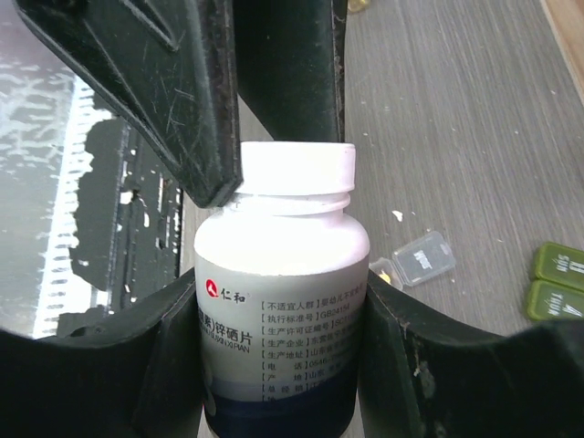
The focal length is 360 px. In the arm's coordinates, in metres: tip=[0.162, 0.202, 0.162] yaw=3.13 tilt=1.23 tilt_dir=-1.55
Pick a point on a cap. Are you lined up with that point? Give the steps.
Cap: at (276, 168)
Spot straight below the gripper: (281, 266)
Gap right in the image ~ 0.005 m
Gap up in the image ~ 0.006 m
Image right, in the arm's axes = (cos(yaw), sin(yaw)) = (cos(3.13), sin(3.13)) = (-1.000, 0.012)
Image up, in the arm's axes = (-sin(yaw), cos(yaw)) = (-0.012, -1.000)
Move = gap right * image right + gap up * image up = 0.005 * (-1.000, 0.012) + 0.006 * (-0.012, -1.000) = (-0.005, -0.006) m
New position = tip + move = (0.162, 0.202) + (-0.005, -0.006) = (0.157, 0.196) m
Length of the move = sqrt((-0.005)**2 + (-0.006)**2) = 0.008 m
Lined up (within 0.02 m)? 0.008 < 0.02, so yes
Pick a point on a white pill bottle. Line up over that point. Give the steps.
White pill bottle: at (283, 255)
Spot straight below the gripper: (281, 266)
Gap right in the image ~ 0.006 m
Gap up in the image ~ -0.013 m (measured in the arm's xy plane; from this camera angle, the point appears above the landing spot)
Image right, in the arm's axes = (cos(yaw), sin(yaw)) = (cos(3.13), sin(3.13)) = (-1.000, 0.012)
Image up, in the arm's axes = (-sin(yaw), cos(yaw)) = (-0.012, -1.000)
Move = gap right * image right + gap up * image up = 0.006 * (-1.000, 0.012) + (-0.013) * (-0.012, -1.000) = (-0.006, 0.013) m
New position = tip + move = (0.162, 0.202) + (-0.006, 0.013) = (0.156, 0.215) m
Length of the move = sqrt((-0.006)**2 + 0.013**2) = 0.014 m
Lined up before the move (within 0.02 m)? 0.014 < 0.02, so yes
